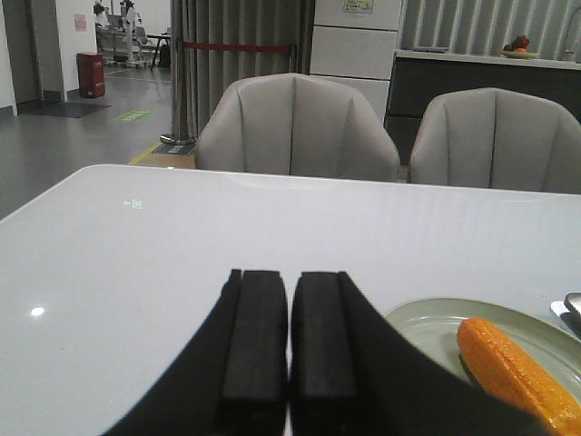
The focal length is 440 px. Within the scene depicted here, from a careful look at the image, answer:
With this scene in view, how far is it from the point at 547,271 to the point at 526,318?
0.189m

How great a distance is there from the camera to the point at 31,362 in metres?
0.368

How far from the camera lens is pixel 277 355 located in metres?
0.082

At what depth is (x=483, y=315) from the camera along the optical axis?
0.437 metres

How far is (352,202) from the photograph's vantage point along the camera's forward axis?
767 millimetres

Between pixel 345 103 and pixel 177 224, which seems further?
pixel 345 103

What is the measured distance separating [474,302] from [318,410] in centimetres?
41.0

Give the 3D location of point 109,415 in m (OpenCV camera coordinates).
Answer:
(-0.131, 0.157, 0.323)

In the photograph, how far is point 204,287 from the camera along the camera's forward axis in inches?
19.25

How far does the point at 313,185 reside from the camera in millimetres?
834

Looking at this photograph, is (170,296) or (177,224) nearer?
(170,296)

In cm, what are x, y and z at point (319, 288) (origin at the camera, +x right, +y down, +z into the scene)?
(0.7, 2.2, 10.7)

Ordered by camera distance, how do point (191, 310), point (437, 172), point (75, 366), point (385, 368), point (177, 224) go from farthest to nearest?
point (437, 172) > point (177, 224) > point (191, 310) > point (75, 366) > point (385, 368)

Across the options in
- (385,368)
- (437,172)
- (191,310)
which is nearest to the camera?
(385,368)

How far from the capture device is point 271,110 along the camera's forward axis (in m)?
1.139

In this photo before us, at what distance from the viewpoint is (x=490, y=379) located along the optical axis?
1.084ft

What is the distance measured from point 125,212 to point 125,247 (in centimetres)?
11.4

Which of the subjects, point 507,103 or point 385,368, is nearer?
point 385,368

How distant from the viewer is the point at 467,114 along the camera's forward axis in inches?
45.87

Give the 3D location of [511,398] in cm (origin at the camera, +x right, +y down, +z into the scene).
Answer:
(15.1, 13.8, 30.8)

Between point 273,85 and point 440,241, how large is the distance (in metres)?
0.664

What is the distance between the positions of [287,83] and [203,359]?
1.130 meters

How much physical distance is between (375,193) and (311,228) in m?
0.209
